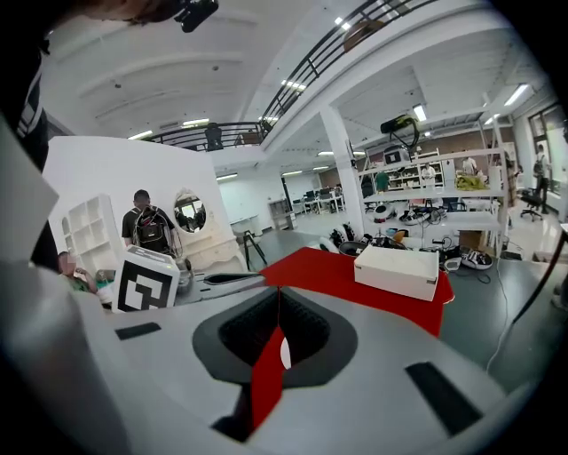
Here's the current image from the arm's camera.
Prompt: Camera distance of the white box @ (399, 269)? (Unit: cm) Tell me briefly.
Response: Measured from the camera, the white box @ (399, 269) is 28.4 cm away.

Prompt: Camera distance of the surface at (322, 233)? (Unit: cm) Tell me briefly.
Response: Measured from the camera, the surface at (322, 233) is 376.3 cm away.

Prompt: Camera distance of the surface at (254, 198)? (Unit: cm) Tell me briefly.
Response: Measured from the camera, the surface at (254, 198) is 490.2 cm away.

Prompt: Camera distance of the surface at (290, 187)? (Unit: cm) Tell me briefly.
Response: Measured from the camera, the surface at (290, 187) is 574.6 cm away.

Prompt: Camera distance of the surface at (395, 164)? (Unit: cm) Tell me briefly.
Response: Measured from the camera, the surface at (395, 164) is 137.8 cm away.

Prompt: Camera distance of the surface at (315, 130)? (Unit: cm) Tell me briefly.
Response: Measured from the camera, the surface at (315, 130) is 295.4 cm away.

